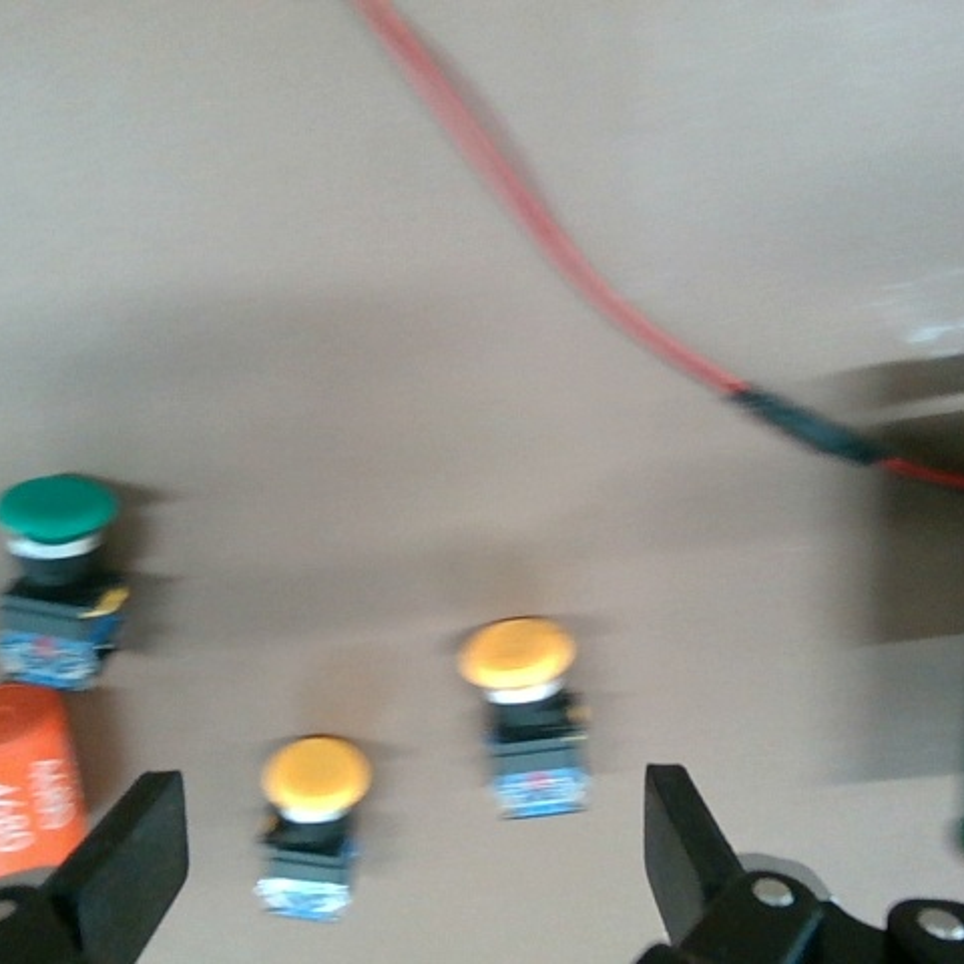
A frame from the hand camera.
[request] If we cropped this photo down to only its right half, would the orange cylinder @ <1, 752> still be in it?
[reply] No
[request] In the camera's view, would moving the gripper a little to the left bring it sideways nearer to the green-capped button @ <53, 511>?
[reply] Yes
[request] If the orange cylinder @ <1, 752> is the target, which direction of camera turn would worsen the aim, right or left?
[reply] Right
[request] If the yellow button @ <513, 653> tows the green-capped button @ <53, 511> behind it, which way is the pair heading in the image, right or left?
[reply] Right
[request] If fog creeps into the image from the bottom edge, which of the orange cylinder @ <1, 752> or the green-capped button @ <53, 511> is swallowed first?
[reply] The orange cylinder
